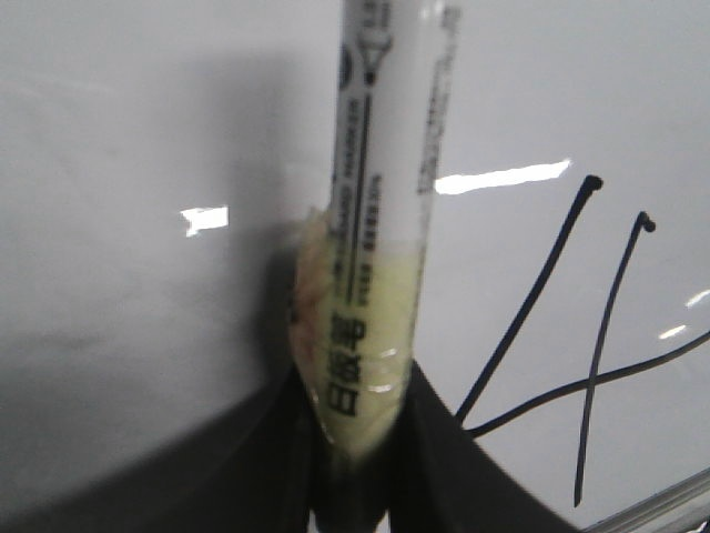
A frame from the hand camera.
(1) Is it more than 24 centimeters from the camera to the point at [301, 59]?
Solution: No
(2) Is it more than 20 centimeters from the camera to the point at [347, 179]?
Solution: No
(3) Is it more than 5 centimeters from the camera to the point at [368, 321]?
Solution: Yes
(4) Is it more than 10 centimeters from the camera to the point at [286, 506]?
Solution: No
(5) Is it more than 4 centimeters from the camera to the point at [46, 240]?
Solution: Yes
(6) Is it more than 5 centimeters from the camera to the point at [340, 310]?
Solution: Yes
